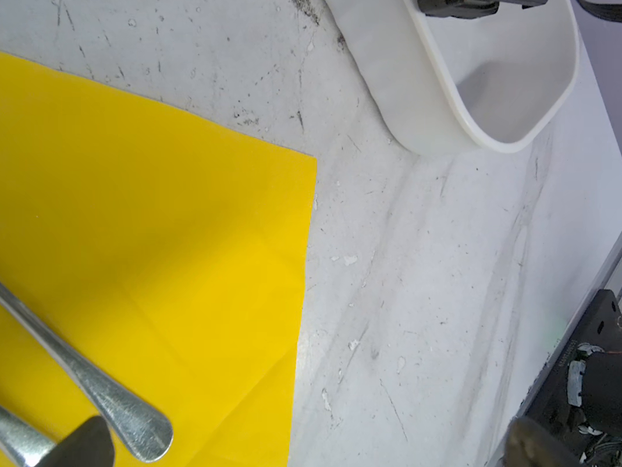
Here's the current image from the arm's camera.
Query: If a curtain were drawn across the photo starting from the right edge, would the white tray seen at (452, 87) be hidden before the centre is?
Result: yes
Query: Sharing only one half of the picture, left or right, which half would mostly leave out the white tray seen at (452, 87)?
Result: left
